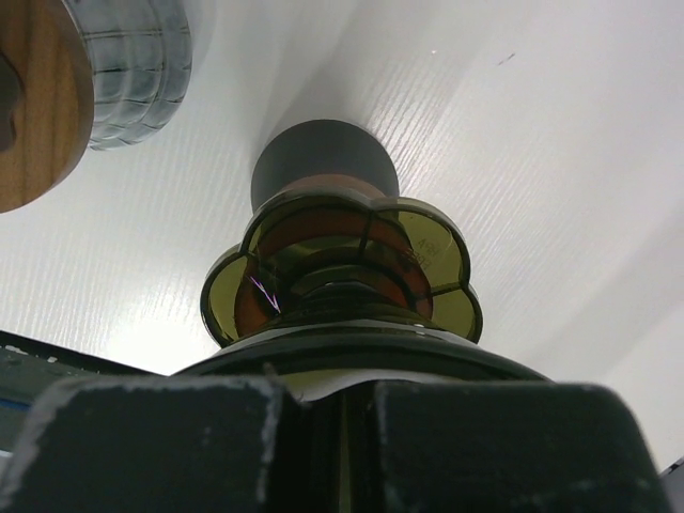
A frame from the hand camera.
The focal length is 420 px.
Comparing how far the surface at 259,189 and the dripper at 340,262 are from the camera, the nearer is the dripper at 340,262.
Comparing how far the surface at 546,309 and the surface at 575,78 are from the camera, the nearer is the surface at 575,78.
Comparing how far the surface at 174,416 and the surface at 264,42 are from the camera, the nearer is the surface at 174,416.
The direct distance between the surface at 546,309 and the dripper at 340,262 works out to 26 cm.
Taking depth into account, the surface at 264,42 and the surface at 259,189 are 8 cm apart.
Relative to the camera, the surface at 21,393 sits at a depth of 33 cm.
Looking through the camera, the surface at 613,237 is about 30 cm away.
